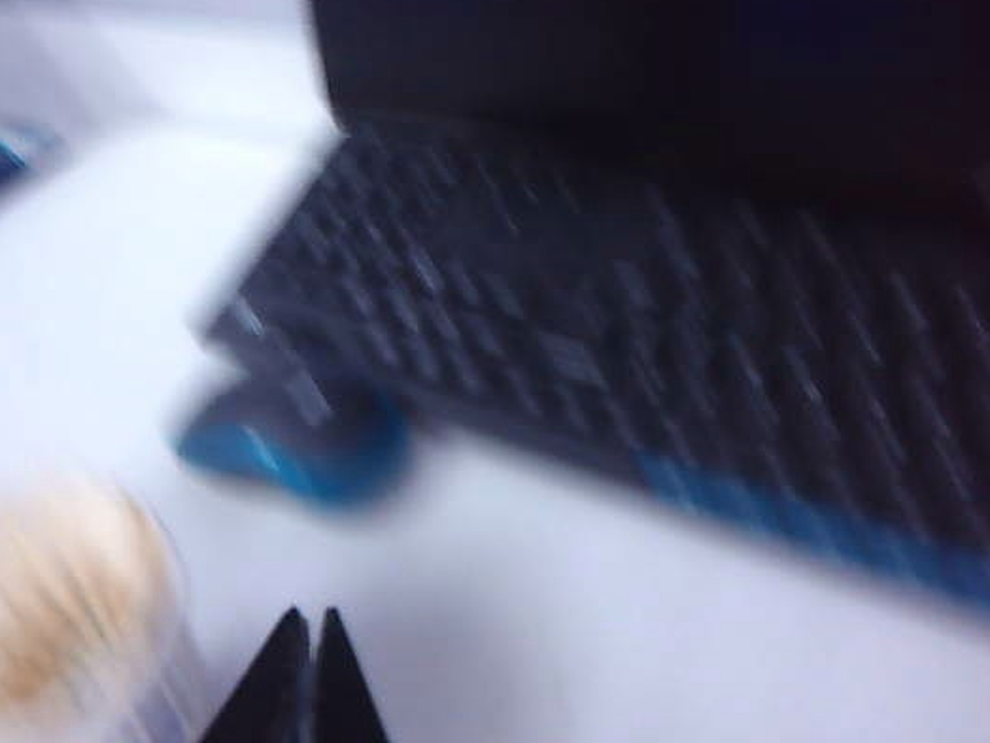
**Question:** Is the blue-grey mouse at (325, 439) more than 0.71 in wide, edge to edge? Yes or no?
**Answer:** yes

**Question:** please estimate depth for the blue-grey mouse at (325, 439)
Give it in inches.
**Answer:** 12.0 in

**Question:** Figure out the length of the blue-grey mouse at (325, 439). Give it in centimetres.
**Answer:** 7.8 cm

